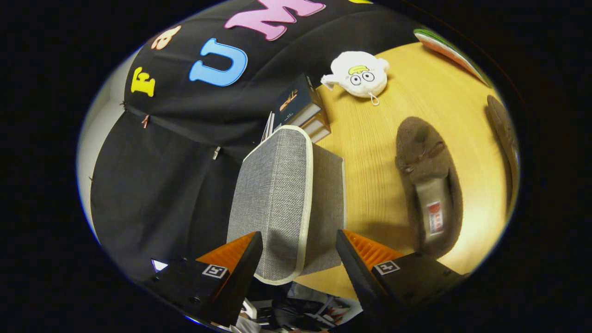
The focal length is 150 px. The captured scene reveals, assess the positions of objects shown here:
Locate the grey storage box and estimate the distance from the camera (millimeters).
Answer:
(286, 203), 184 millimeters

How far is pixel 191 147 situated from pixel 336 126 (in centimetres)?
105.3

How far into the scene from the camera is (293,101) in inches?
16.10

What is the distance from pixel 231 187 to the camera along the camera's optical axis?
1.048 meters

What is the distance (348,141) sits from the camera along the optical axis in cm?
37.0

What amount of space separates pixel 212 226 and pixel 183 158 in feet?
1.929

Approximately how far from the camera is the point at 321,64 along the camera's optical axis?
539mm

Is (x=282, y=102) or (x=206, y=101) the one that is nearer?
(x=282, y=102)

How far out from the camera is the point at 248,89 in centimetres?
67.1

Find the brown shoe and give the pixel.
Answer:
(428, 185)

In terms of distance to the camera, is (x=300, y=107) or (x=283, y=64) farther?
(x=283, y=64)

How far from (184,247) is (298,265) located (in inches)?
39.26

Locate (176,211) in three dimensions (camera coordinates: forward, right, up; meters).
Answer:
(0.720, -0.811, -0.291)

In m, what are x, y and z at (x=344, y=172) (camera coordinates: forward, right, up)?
(0.342, 0.104, -0.001)

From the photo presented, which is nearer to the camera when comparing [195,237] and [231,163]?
[195,237]

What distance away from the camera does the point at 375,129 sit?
311mm

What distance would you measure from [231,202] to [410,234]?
107.8 centimetres

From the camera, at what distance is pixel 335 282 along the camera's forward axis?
0.850ft

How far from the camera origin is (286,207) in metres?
0.182

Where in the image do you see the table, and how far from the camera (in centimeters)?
(370, 152), 31.0 centimeters
